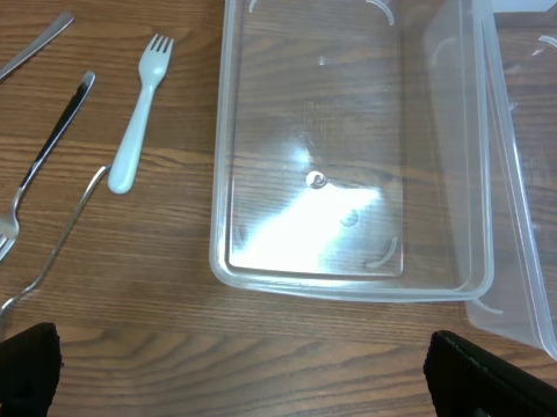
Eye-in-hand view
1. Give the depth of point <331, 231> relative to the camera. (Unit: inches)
13.6 in
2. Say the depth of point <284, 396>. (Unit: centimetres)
31.5 cm
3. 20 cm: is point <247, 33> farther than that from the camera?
yes
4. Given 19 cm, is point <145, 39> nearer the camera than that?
no
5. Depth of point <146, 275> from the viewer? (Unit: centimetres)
31.5 cm
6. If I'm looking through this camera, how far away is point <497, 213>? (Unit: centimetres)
27.1 cm
